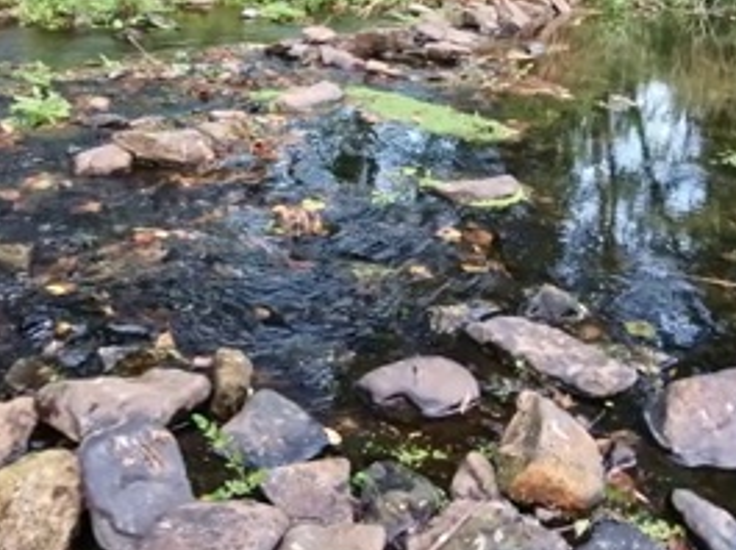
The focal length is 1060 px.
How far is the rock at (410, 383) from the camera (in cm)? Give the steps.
Opposite edges: (363, 374), (478, 399)
Actual size ≈ 28.5 cm
Size in the image = √((478 - 363)² + (399 - 374)²) = 118 px
Depth = focal length · actual size / size in the image = 1060 · 28.5 / 118 = 256.0 cm
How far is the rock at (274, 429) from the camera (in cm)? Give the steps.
Opposite edges: (247, 397), (314, 458)
Actual size ≈ 19.9 cm
Size in the image = √((314 - 247)² + (458 - 397)²) = 91 px
Depth = focal length · actual size / size in the image = 1060 · 19.9 / 91 = 231.8 cm
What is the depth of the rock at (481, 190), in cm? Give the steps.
Opposite edges: (433, 192), (525, 188)
Actual size ≈ 34.0 cm
Size in the image = √((525 - 433)² + (192 - 188)²) = 92 px
Depth = focal length · actual size / size in the image = 1060 · 34.0 / 92 = 391.7 cm
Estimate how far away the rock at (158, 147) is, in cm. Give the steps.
Opposite edges: (115, 143), (211, 144)
Actual size ≈ 36.8 cm
Size in the image = √((211 - 115)² + (144 - 143)²) = 96 px
Depth = focal length · actual size / size in the image = 1060 · 36.8 / 96 = 406.3 cm
